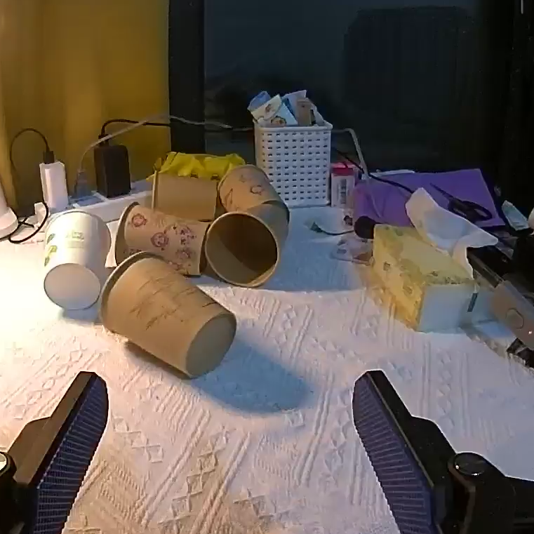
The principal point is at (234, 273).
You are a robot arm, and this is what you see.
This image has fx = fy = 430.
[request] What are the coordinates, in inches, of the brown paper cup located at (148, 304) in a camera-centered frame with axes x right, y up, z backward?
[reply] [-2.2, -1.1, -11.6]
